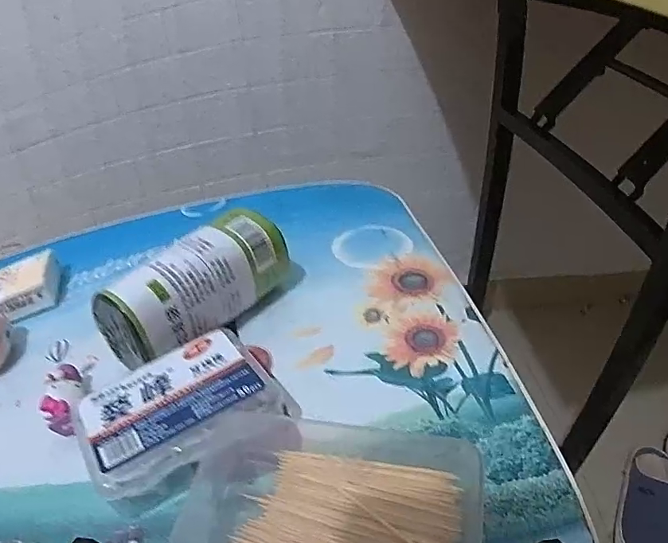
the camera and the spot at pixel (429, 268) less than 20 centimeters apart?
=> no
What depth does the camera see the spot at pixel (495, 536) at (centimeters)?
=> Looks like 14.6 centimeters.
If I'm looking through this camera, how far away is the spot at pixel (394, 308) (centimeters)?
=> The spot at pixel (394, 308) sits about 25.2 centimeters away.
